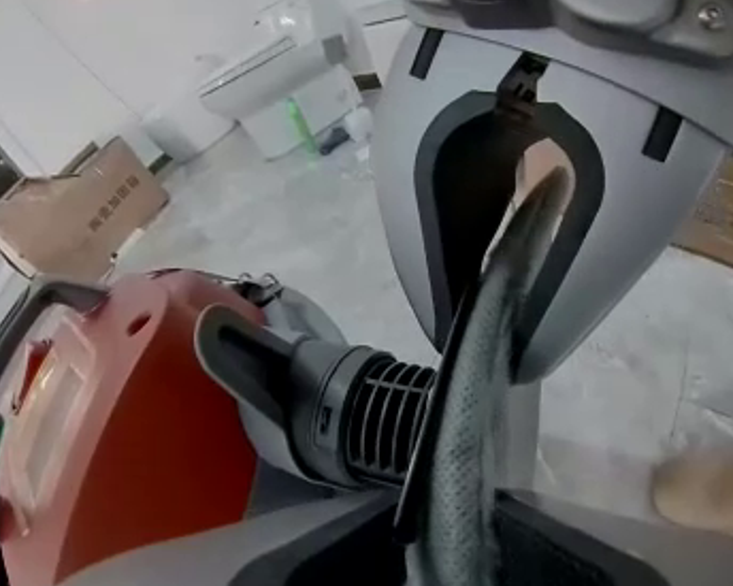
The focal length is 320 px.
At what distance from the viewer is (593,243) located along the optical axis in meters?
0.089

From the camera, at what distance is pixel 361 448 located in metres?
0.115

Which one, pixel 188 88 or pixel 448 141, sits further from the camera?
pixel 188 88

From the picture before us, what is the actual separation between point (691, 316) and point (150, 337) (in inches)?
27.61

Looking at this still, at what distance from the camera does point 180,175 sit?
7.053ft

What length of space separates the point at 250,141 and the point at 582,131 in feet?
7.058

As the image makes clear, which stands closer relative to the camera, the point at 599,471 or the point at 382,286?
the point at 599,471

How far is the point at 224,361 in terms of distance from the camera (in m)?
0.115

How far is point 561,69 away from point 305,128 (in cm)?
142.1

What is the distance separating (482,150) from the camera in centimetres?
11.7

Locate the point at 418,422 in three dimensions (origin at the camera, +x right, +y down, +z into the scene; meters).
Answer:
(0.018, 0.048, 0.111)

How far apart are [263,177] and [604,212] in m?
1.498

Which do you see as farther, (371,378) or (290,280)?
(290,280)

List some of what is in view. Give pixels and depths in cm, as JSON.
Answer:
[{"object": "connector", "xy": [359, 416], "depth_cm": 11.9}]

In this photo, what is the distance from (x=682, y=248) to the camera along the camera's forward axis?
0.469 m

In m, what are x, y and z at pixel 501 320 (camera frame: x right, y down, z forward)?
(0.049, 0.010, 0.110)

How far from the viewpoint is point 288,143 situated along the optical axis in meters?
1.480

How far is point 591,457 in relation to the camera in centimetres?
34.5
